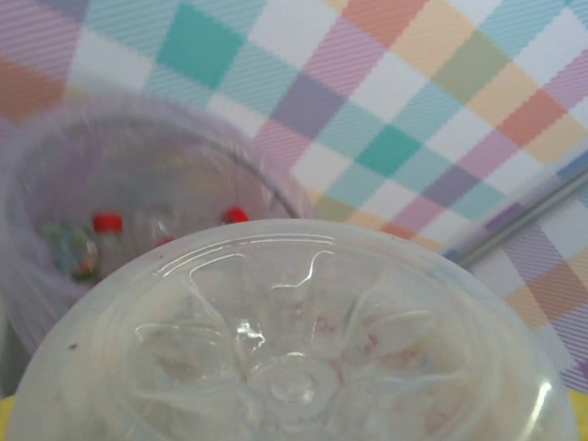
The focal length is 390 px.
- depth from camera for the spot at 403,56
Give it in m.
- about 0.557m
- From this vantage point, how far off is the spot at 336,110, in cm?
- about 60.5cm
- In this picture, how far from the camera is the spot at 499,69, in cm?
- about 59.3cm
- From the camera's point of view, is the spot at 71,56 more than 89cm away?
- no
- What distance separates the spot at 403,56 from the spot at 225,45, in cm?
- about 24.7cm
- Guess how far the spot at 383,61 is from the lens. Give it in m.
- about 0.557m
